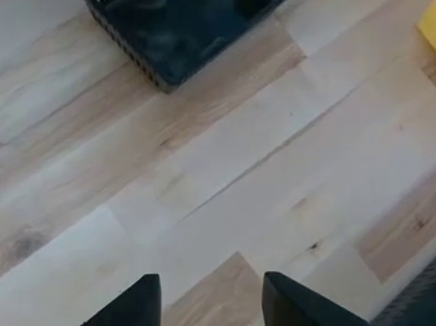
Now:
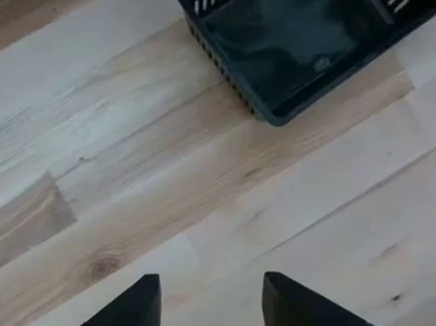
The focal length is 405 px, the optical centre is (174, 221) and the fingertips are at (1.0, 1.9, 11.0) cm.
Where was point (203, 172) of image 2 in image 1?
[120, 145]
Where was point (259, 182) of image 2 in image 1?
[174, 150]
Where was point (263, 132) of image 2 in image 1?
[172, 104]
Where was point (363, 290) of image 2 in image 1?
[283, 242]
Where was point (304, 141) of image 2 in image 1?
[212, 110]
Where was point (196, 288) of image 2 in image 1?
[123, 255]
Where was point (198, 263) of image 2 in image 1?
[123, 230]
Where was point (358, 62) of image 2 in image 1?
[242, 27]
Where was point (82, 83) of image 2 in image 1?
out of view
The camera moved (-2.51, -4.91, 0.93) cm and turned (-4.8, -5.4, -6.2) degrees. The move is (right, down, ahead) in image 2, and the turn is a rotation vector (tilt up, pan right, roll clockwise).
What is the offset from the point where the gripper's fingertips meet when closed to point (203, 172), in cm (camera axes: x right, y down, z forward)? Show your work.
In image 1: (120, 145)
Lens distortion: small
Without the rotation = (120, 145) rotated by (4.8, 5.4, 6.2) degrees = (168, 107)
Disparity in y = 107 - 172 = -65 px
Pixels from centre = 107 - 221 = -114 px
Depth = (focal length · move down - pixels from centre · move ahead) / disparity = (405 · (-4.91) - (-114) · 0.93) / (-65) = (-1988.55 - (-106.02)) / (-65) = -1882.53 / (-65) = 29.0 cm
Right of the camera = (x - centre x) · depth / focal length = (203 - 174) · 29.0 / 405 = 2.1 cm
Down from the camera = (y - centre y) · depth / focal length = (172 - 221) · 29.0 / 405 = -3.5 cm
From the fingertips = (right, down, depth) - fingertips = (2.1, -3.5, 29.0) - (1.0, 1.9, 11.0) = (1.1, -5.4, 18.0) cm
Between the fingers? no
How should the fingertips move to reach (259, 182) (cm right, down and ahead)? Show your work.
In image 1: (174, 150)
Lens distortion: small
Without the rotation = (174, 150) rotated by (4.8, 5.4, 6.2) degrees = (222, 117)
Disparity in y = 117 - 182 = -65 px
Pixels from centre = 117 - 221 = -104 px
Depth = (focal length · move down - pixels from centre · move ahead) / disparity = (405 · (-4.91) - (-104) · 0.93) / (-65) = (-1988.55 - (-96.72)) / (-65) = -1891.83 / (-65) = 29.1 cm
Right of the camera = (x - centre x) · depth / focal length = (259 - 174) · 29.1 / 405 = 6.1 cm
Down from the camera = (y - centre y) · depth / focal length = (182 - 221) · 29.1 / 405 = -2.8 cm
From the fingertips = (right, down, depth) - fingertips = (6.1, -2.8, 29.1) - (1.0, 1.9, 11.0) = (5.1, -4.7, 18.1) cm
Between the fingers? no
